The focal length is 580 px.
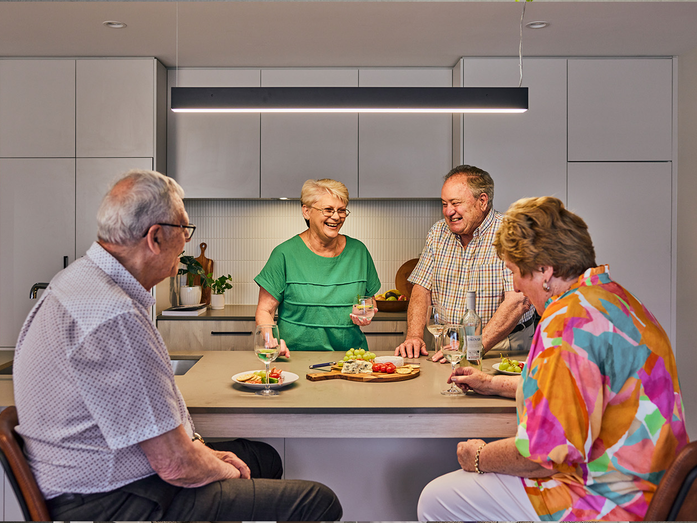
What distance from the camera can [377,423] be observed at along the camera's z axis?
67.1 inches

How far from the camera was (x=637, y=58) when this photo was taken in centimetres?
374

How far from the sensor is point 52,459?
52.5 inches

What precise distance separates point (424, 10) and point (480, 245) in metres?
1.30

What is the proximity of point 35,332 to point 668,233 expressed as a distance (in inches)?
148

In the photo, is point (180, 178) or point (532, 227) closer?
point (532, 227)

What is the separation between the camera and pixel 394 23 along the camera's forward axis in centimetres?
313

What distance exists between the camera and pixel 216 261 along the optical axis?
4440 millimetres

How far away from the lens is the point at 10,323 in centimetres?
385

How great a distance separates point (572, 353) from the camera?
130 cm

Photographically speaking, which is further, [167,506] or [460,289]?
[460,289]

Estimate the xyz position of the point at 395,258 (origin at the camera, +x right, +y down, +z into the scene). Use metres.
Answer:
(0.35, -0.02, 4.40)

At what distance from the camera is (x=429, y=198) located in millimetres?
4113

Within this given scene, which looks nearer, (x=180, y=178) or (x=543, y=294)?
(x=543, y=294)

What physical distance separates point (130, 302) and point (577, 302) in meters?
1.04

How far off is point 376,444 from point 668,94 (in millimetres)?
3115

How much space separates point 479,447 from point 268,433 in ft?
1.99

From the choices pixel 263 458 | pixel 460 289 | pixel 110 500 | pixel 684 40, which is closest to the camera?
pixel 110 500

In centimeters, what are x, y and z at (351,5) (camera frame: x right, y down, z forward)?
(1, -126, 287)

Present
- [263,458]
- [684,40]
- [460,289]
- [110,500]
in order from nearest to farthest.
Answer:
1. [110,500]
2. [263,458]
3. [460,289]
4. [684,40]

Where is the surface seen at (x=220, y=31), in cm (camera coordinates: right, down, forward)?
(-72, -129, 327)

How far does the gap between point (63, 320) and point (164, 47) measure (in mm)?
2750

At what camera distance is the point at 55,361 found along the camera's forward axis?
129 centimetres
